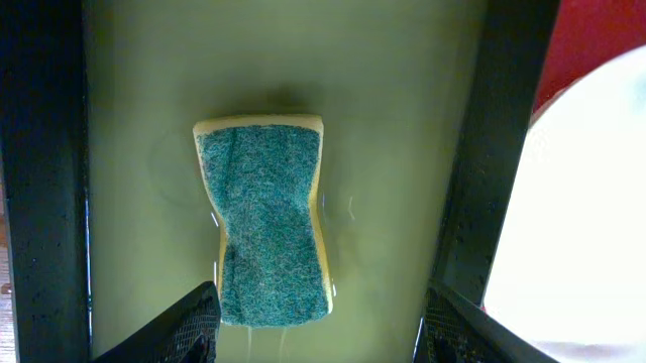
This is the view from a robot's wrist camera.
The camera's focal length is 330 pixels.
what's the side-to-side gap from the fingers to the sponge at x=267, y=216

Left: 2.3 centimeters.

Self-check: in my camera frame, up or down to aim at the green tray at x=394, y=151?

Up.

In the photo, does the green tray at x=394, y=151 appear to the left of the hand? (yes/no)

No.

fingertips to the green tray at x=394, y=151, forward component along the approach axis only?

8.1 centimeters.

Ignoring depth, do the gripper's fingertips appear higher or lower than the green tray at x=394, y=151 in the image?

Lower.

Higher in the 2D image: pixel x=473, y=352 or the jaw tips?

The jaw tips.

